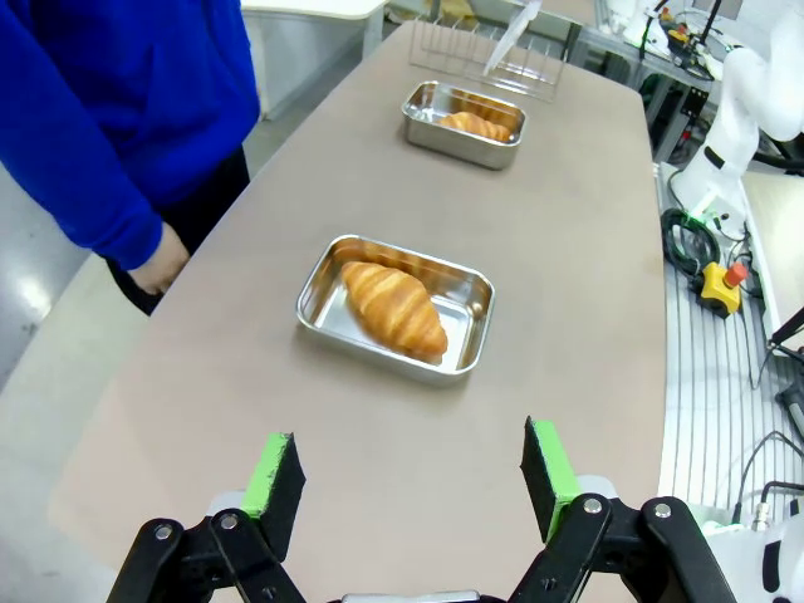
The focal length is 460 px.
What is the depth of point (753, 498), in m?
0.533
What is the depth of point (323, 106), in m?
0.722
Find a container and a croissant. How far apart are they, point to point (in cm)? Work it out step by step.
Container: at (461, 294), depth ≈ 50.9 cm
Croissant: at (392, 302), depth ≈ 46.7 cm
Offset across the image ≈ 7.7 cm
Depth offset = 50.9 − 46.7 = 4.2 cm
Distance = √(offset across the image² + depth offset²) = √(7.7² + 4.2²) = 8.8 cm
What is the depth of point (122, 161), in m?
0.443
